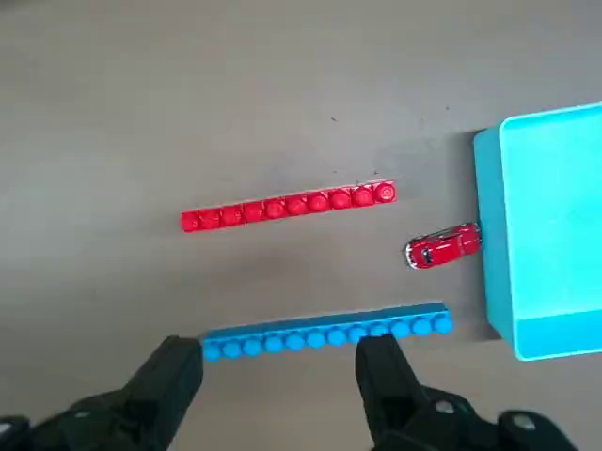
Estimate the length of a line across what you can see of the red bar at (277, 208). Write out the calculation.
Real size ≈ 30.4 cm
Endpoints: (180, 223), (395, 190)
Size in the image = √((395 − 180)² + (223 − 190)²) = 218 px
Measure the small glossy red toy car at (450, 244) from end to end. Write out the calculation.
Real size ≈ 11.1 cm
Endpoints: (406, 258), (480, 235)
Size in the image = √((480 − 406)² + (258 − 235)²) = 77 px
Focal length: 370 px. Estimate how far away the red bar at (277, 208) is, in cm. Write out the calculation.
Depth = focal length × real size / size in the image = 370 × 30.4 / 218 = 51.6 cm
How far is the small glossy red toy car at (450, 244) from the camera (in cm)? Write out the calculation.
Depth = focal length × real size / size in the image = 370 × 11.1 / 77 = 53.3 cm
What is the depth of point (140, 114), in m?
0.547
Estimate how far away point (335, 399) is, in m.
0.606
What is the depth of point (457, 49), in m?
0.518
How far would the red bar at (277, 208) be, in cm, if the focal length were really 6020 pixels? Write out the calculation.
Depth = focal length × real size / size in the image = 6020 × 30.4 / 218 = 839.5 cm
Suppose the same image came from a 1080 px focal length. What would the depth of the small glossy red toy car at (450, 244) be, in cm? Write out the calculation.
Depth = focal length × real size / size in the image = 1080 × 11.1 / 77 = 155.7 cm
